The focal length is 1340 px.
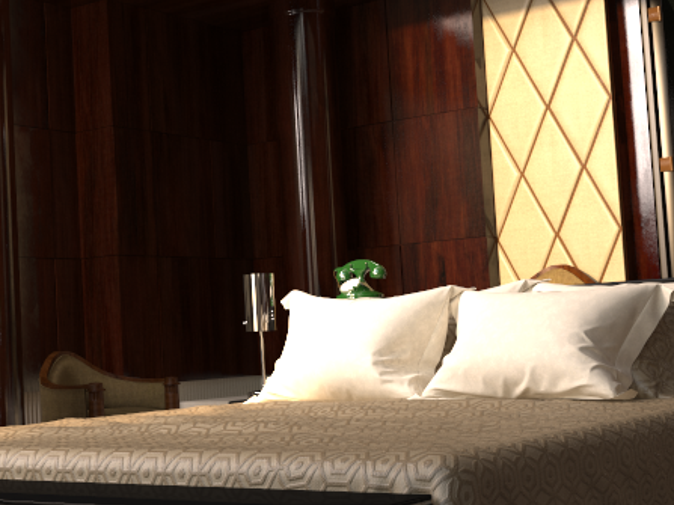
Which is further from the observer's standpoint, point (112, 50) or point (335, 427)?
point (112, 50)

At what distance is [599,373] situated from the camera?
2939 millimetres

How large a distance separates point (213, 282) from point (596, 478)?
15.2 feet

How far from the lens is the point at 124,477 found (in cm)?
216

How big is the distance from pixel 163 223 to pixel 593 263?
2.01m

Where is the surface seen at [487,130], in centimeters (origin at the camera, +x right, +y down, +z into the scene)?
(70, -58, 642)

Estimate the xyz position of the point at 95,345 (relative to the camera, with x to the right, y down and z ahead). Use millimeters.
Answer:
(-1133, 441, 6218)

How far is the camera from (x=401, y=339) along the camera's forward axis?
3.30m

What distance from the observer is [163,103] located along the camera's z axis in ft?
21.4

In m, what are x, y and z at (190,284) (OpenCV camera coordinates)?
(-0.72, 0.16, 6.58)

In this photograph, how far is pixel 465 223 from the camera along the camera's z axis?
6.37m

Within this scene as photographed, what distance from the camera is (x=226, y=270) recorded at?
6.84 m

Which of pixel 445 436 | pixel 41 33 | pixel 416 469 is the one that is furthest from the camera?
pixel 41 33

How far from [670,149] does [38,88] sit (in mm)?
2879

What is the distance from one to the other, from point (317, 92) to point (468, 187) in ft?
2.79

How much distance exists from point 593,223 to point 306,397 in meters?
3.04

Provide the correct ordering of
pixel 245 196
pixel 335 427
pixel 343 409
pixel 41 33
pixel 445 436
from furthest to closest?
pixel 245 196, pixel 41 33, pixel 343 409, pixel 335 427, pixel 445 436

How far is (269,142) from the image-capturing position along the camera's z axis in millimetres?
6998

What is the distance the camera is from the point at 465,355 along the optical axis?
10.2ft

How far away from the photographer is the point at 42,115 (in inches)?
242

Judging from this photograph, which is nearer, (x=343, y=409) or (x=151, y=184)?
(x=343, y=409)

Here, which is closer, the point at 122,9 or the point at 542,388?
the point at 542,388

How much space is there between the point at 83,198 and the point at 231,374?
122 cm
